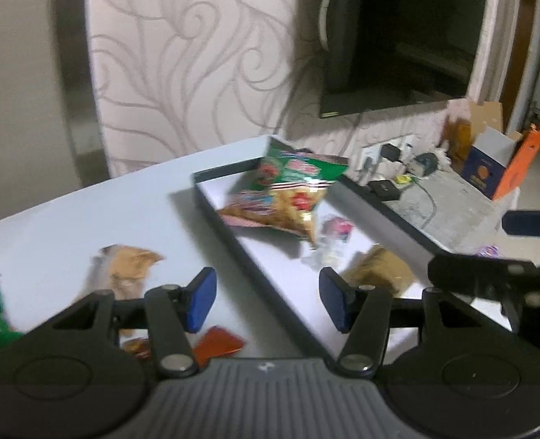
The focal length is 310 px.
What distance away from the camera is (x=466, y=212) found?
101.3cm

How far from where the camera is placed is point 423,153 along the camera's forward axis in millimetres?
1205

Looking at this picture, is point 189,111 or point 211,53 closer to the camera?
point 211,53

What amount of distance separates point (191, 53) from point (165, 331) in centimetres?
52.5

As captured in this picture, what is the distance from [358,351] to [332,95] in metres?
0.641

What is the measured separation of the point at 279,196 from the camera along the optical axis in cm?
30.3

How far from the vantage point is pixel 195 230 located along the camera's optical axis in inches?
13.16

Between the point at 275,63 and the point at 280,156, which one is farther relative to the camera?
the point at 275,63

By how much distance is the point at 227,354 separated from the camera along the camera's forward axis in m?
0.222

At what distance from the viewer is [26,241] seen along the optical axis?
11.33 inches

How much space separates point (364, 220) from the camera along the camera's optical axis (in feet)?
1.172

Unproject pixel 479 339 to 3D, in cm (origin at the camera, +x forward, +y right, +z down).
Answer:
(6.0, 5.3, 3.1)

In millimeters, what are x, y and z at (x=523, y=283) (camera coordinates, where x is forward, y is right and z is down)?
(87, 98, 27)

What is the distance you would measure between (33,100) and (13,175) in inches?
4.96

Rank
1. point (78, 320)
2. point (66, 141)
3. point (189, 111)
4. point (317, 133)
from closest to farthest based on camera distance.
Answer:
point (78, 320) < point (66, 141) < point (189, 111) < point (317, 133)

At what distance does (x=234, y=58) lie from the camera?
526 millimetres

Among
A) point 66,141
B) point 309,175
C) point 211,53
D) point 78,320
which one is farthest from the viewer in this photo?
point 211,53

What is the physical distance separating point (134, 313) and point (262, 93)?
1.965 ft

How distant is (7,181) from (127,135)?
9.22 inches

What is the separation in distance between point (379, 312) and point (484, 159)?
4.476 feet

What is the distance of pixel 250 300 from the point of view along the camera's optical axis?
26.9 centimetres

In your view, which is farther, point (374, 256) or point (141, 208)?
point (141, 208)

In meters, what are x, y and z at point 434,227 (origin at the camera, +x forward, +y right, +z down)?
(0.937, 0.557, 0.033)
